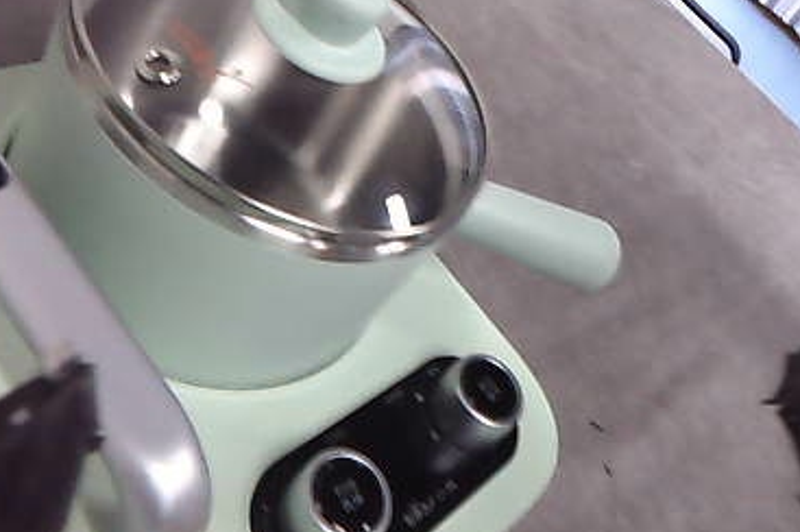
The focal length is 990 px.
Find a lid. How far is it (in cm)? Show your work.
Location: (277, 86)
Opposite edges: (71, 5), (483, 160)
Apparent span = √((483 - 71)² + (160 - 5)²) = 440 px
Actual span ≈ 14.9 cm
Distance from the camera = focal length × actual span / apparent span = 990 × 14.9 / 440 = 33.5 cm
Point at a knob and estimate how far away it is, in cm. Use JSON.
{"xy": [334, 511], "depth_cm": 31.9}
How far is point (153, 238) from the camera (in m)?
0.30
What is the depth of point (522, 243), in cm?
40.6
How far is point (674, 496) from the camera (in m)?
0.51
